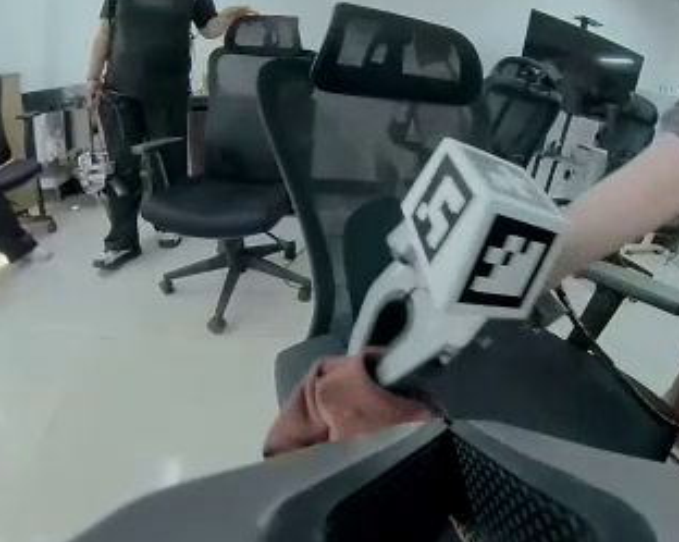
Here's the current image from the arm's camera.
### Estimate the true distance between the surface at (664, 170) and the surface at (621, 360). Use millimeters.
About 1485 mm.

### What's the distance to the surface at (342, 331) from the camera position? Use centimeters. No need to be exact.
About 57 cm.

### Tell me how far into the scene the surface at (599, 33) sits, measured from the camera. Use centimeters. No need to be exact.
About 195 cm.

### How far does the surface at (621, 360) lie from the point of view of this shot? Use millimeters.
About 1100 mm.

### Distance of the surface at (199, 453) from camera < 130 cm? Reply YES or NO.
YES.

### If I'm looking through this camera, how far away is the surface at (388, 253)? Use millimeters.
About 598 mm.

